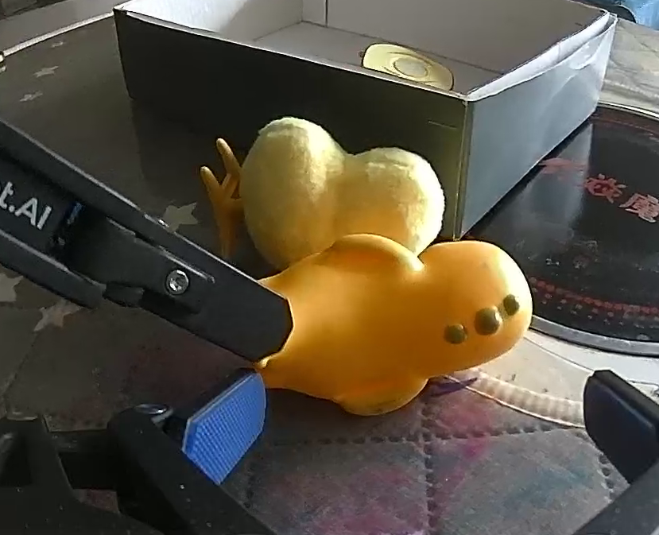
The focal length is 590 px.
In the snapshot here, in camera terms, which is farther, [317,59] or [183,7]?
[183,7]

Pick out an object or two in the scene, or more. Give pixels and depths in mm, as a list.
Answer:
- duck [408, 321]: 169 mm

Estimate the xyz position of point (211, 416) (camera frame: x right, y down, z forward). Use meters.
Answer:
(-0.022, 0.026, 0.102)

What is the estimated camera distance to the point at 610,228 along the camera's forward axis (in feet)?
0.866

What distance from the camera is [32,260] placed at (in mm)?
86

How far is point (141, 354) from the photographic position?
8.55 inches

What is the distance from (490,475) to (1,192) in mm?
152

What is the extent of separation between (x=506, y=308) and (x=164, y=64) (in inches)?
10.43

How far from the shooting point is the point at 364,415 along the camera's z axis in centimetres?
19.0

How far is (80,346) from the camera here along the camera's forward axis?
222 mm

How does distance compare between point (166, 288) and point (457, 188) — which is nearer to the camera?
point (166, 288)

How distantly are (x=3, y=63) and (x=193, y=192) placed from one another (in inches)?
15.46

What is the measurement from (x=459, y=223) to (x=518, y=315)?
0.289 feet

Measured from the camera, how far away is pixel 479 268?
0.172m

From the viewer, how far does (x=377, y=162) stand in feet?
0.695

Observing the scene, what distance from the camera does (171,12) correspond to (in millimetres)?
387

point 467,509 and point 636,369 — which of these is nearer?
point 467,509

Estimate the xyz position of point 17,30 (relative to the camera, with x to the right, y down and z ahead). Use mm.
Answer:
(-2055, -1438, 3177)
